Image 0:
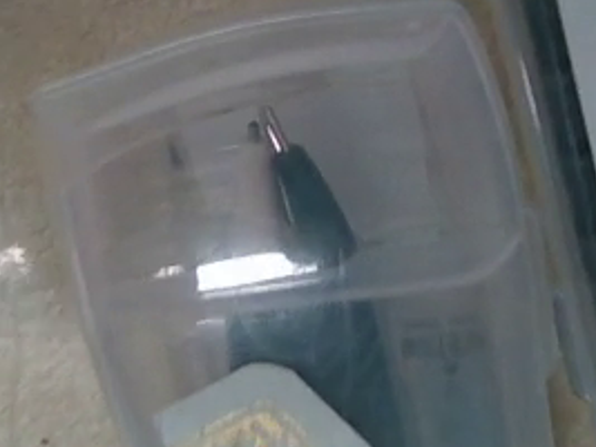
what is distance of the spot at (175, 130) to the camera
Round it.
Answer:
0.09 m
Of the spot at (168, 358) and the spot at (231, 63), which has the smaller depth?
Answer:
The spot at (231, 63)
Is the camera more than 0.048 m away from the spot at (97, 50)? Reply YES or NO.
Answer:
YES
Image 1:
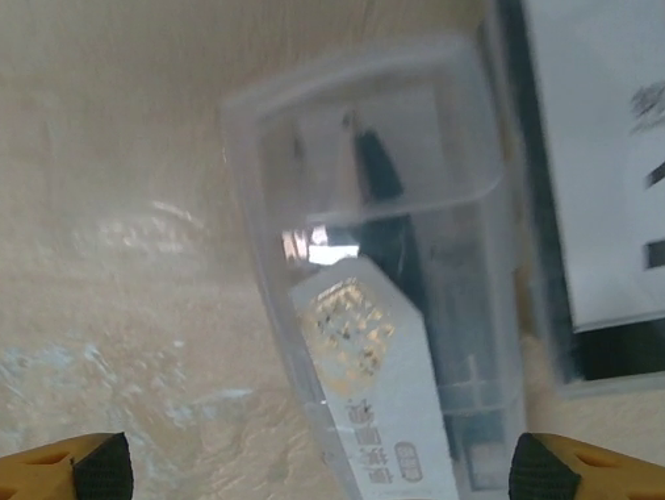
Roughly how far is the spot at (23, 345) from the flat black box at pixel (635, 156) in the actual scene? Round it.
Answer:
0.14 m
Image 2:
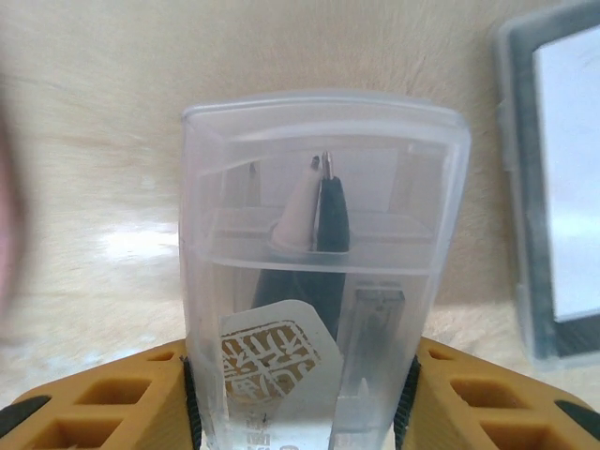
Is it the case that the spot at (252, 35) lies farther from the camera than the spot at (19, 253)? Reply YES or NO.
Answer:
NO
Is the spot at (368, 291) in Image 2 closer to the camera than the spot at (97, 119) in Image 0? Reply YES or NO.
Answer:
YES
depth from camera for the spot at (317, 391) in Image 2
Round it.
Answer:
0.07 m
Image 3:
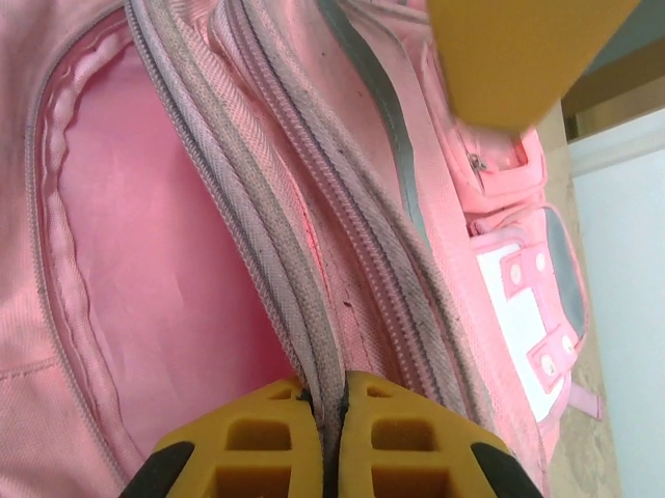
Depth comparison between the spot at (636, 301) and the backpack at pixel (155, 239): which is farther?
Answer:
The spot at (636, 301)
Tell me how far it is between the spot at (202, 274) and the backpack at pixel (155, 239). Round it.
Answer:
0.02 m
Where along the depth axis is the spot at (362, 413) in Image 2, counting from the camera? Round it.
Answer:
0.07 m
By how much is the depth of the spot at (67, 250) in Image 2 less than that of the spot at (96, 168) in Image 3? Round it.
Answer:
0.04 m
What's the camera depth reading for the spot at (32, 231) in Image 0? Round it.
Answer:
0.10 m
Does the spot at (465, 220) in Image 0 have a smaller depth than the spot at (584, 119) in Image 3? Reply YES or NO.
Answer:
YES
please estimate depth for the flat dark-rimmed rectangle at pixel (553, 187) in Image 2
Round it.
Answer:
0.08 m
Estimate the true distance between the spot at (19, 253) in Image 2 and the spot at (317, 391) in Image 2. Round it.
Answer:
0.09 m
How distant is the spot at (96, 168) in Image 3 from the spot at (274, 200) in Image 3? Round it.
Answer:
0.10 m
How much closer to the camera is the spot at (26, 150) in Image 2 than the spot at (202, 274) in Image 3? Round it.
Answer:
0.06 m
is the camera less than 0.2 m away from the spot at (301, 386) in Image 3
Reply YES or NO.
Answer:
YES
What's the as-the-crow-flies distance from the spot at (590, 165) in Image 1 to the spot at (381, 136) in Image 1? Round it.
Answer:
0.03 m
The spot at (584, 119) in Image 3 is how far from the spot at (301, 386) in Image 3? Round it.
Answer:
0.77 m
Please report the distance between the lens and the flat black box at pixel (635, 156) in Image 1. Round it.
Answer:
0.08 m
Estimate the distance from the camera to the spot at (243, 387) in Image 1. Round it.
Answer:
0.13 m
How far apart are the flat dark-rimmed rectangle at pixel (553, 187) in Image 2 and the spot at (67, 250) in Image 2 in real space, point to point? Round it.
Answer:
0.12 m
